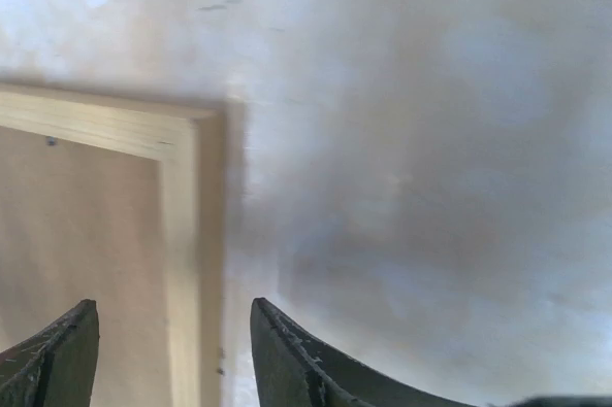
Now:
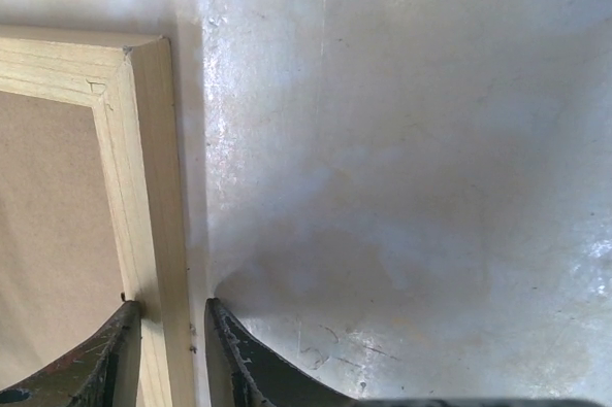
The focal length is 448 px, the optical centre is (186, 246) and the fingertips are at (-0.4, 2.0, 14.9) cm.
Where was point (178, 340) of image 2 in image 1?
[209, 361]
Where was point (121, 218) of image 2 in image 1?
[171, 250]
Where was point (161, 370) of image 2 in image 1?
[193, 388]
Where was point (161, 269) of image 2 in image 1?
[201, 297]
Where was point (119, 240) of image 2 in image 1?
[167, 269]
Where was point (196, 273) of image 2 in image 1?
[229, 301]
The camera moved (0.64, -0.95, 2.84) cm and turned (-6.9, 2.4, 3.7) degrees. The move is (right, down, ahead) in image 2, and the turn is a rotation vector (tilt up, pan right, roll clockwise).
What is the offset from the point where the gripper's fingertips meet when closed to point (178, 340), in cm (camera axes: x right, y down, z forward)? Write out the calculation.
Same point in image 1: (209, 361)
Lens distortion: small
Corrected for the turn = (209, 361) rotated by (6.9, -2.4, -3.7) degrees = (195, 304)
Parallax in y = 304 - 340 = -36 px
Pixels from centre = 304 - 246 = 58 px
Depth = (focal length · move down - pixels from centre · move ahead) / parallax = (448 · (-0.95) - 58 · 2.84) / (-36) = (-425.6 - 164.72) / (-36) = -590.32 / (-36) = 16.4 cm
Right of the camera = (x - centre x) · depth / focal length = (178 - 186) · 16.4 / 448 = -0.3 cm
Down from the camera = (y - centre y) · depth / focal length = (340 - 246) · 16.4 / 448 = 3.4 cm
From the fingertips = (right, down, depth) - fingertips = (-0.3, 3.4, 16.4) - (-0.4, 2.0, 14.9) = (0.1, 1.4, 1.5) cm
Between the fingers? no
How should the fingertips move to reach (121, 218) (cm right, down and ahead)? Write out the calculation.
Same point in image 1: (171, 250)
Lens distortion: small
Corrected for the turn = (171, 250) rotated by (6.9, -2.4, -3.7) degrees = (151, 197)
Parallax in x = 151 - 121 = 30 px
Pixels from centre = 151 - 186 = -35 px
Depth = (focal length · move right - pixels from centre · move ahead) / parallax = (448 · 0.64 - (-35) · 2.84) / 30 = (286.72 - (-99.4)) / 30 = 386.12 / 30 = 12.9 cm
Right of the camera = (x - centre x) · depth / focal length = (121 - 186) · 12.9 / 448 = -1.9 cm
Down from the camera = (y - centre y) · depth / focal length = (218 - 246) · 12.9 / 448 = -0.8 cm
From the fingertips = (right, down, depth) - fingertips = (-1.9, -0.8, 12.9) - (-0.4, 2.0, 14.9) = (-1.5, -2.8, -2.0) cm
Between the fingers? no
